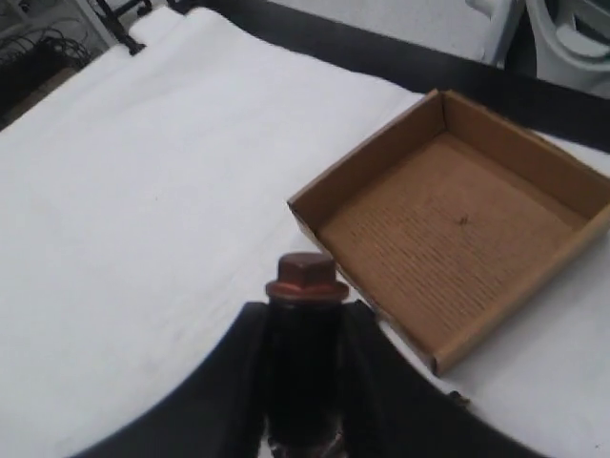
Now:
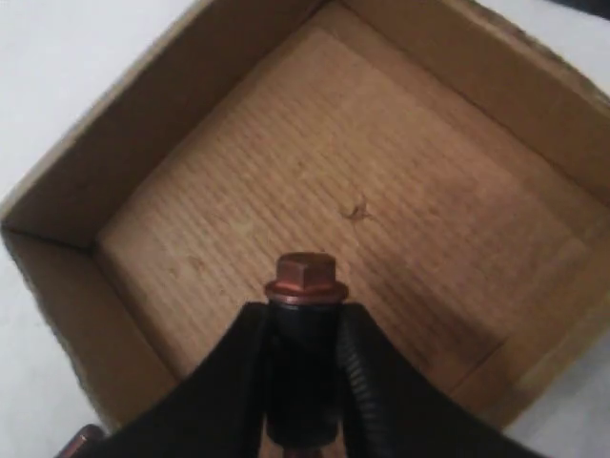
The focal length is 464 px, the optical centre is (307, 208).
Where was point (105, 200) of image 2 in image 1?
[327, 208]
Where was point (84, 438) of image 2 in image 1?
hidden
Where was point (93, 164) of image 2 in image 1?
[332, 185]
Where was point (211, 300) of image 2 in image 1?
[382, 258]
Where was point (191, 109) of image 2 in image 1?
[375, 169]
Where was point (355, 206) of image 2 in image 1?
[462, 218]
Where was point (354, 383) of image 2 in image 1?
on the gripper
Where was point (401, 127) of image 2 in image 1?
[484, 184]
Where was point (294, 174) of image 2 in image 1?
[427, 203]
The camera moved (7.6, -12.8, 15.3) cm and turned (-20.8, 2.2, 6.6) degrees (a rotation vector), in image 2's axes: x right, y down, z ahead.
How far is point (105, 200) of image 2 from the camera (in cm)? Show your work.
Match in image 1: (327, 208)
Lens distortion: small
Corrected for the turn = (327, 208) rotated by (20.8, -2.2, -6.6) degrees = (299, 31)
Parallax in x = 299 - 105 = 194 px
Pixels from centre = 299 - 307 = -8 px
Depth = (focal length * move right - pixels from centre * move ahead) / parallax = (464 * 7.6 - (-8) * 15.3) / 194 = (3526.4 - (-122.4)) / 194 = 3648.8 / 194 = 18.8 cm
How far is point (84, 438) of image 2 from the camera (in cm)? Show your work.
Match in image 1: hidden, so can't triangulate
Depth ≈ 17.7 cm
